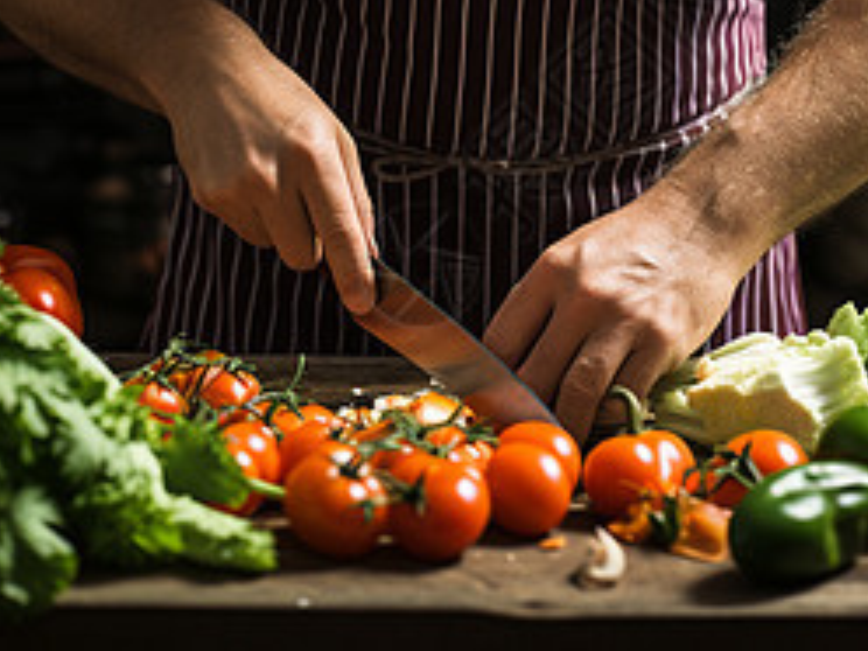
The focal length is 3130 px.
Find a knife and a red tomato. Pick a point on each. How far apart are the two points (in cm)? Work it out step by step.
Knife: pixel (449, 351), depth ~ 202.7 cm
Red tomato: pixel (747, 467), depth ~ 190.3 cm
Offset in the image plane ~ 19.5 cm
Depth offset = 202.7 - 190.3 = 12.4 cm
Total distance = sqrt(offset in the image plane**2 + depth offset**2) = sqrt(19.5**2 + 12.4**2) = 23.1 cm
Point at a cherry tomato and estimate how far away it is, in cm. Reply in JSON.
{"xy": [635, 463], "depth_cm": 190.3}
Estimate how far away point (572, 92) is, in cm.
235.3
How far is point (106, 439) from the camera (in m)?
1.772
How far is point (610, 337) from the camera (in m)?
2.017
